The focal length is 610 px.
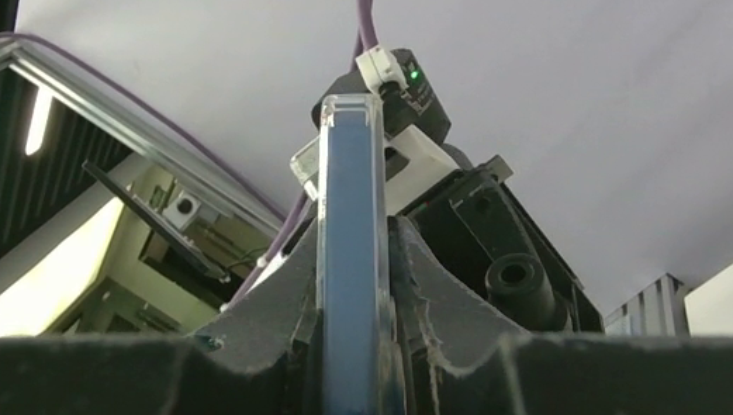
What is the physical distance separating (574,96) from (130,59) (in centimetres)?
59.6

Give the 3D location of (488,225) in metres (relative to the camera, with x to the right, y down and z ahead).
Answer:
(0.053, 0.008, 0.267)

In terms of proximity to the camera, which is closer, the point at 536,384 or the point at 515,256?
the point at 536,384

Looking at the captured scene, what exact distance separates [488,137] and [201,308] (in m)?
4.087

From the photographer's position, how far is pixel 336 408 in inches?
3.32

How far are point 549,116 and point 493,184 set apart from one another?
46.0cm

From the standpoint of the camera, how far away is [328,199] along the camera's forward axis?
0.100 m

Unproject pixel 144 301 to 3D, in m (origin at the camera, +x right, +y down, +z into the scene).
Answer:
(-1.618, 0.679, 4.495)

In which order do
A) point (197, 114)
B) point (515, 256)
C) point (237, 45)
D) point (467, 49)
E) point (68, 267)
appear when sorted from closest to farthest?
point (515, 256), point (467, 49), point (237, 45), point (197, 114), point (68, 267)

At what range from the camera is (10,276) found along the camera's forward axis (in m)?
3.873

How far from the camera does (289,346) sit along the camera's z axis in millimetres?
74

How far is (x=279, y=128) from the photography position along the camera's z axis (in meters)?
0.825

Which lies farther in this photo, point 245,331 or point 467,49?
point 467,49

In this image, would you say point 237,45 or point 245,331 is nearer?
point 245,331

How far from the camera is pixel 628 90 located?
643mm

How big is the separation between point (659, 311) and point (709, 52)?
0.310 meters

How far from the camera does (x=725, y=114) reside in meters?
0.626

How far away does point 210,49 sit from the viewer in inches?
30.87

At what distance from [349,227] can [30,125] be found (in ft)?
12.760

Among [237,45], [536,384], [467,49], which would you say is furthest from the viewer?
[237,45]

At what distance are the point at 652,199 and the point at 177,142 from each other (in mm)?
649

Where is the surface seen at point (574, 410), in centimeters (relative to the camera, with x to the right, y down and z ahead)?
(1.1, 1.1, 3.3)

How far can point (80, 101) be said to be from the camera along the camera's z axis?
2.877 ft
